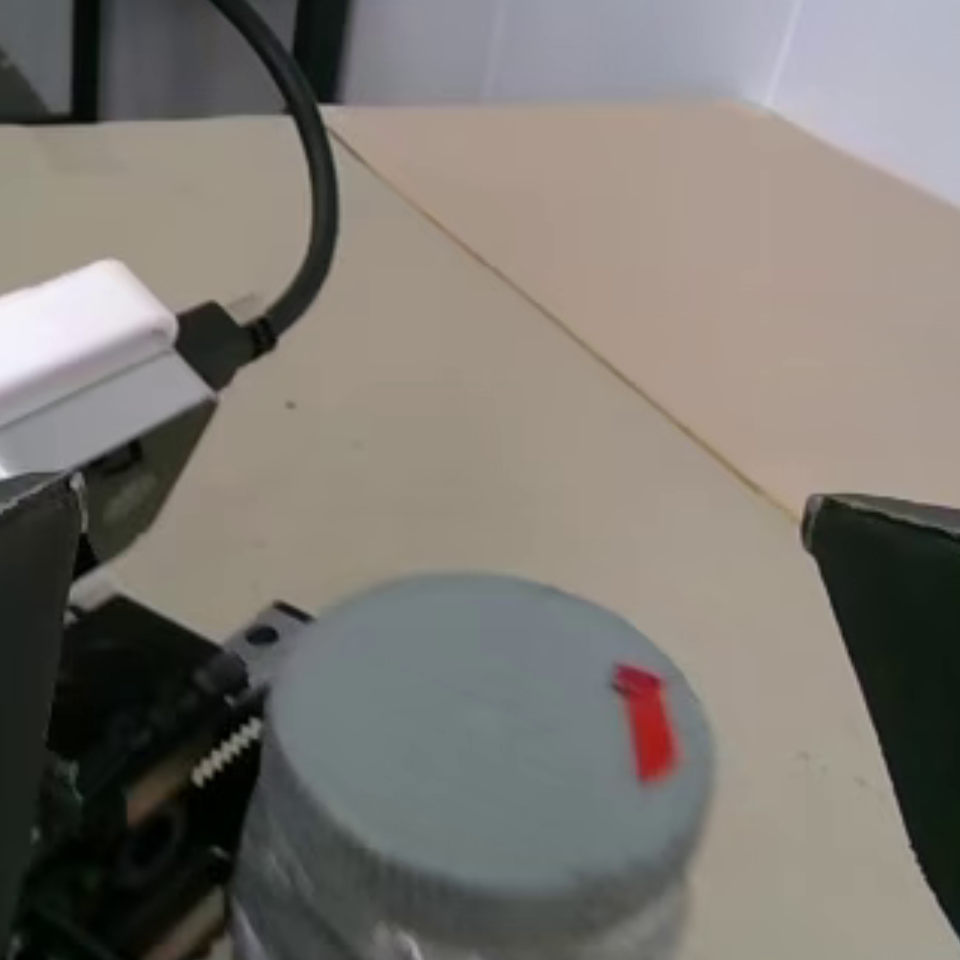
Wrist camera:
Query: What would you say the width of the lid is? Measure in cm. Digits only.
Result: 4.7
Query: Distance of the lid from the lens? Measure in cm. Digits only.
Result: 12.5
